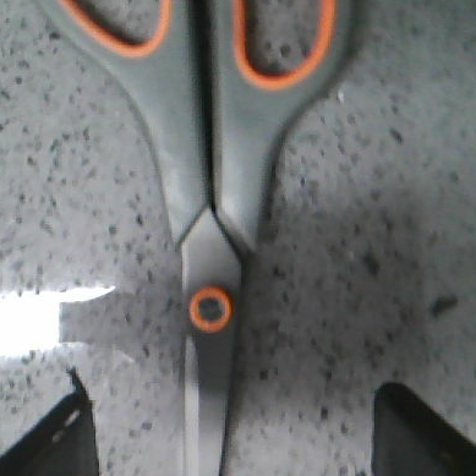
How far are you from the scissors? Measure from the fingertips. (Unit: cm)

6.7

